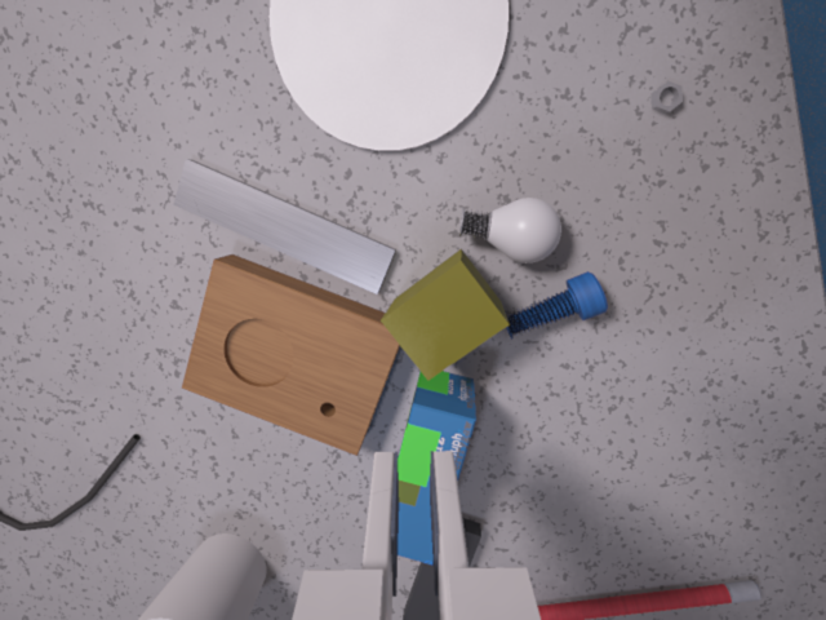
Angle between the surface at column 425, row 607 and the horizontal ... 0°
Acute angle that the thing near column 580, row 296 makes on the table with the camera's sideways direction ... 24°
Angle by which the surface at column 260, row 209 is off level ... 0°
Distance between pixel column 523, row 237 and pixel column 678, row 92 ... 81 millimetres
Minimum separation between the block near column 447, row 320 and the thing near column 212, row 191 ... 8 millimetres
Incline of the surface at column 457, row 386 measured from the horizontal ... 90°
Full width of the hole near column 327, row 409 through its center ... 7 millimetres
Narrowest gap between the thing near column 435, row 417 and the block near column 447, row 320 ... 9 millimetres
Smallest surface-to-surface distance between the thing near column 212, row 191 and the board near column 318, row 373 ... 8 millimetres
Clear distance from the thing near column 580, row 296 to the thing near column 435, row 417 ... 27 millimetres
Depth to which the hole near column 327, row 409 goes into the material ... 9 millimetres
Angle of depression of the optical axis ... 75°
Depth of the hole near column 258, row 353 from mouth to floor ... 3 millimetres
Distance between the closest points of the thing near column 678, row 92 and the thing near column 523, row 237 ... 54 millimetres
